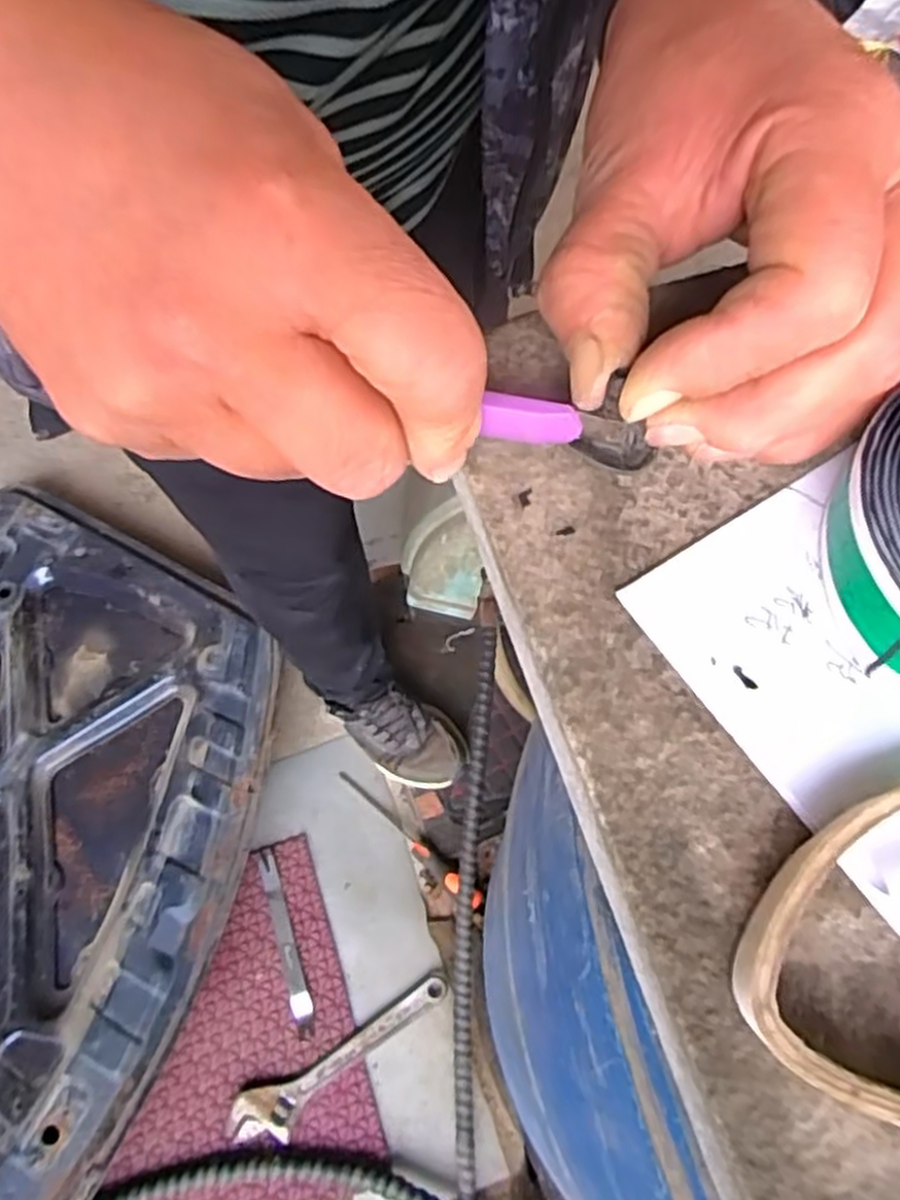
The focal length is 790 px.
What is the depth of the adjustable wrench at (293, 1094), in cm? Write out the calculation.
Edges: (226, 1131), (445, 996)
Real size across the view ≈ 30.7 cm
Size in pixels = √((445 − 226)² + (1131 − 996)²) = 257 px
Distance = focal length × real size / size in pixels = 790 × 30.7 / 257 = 94.4 cm
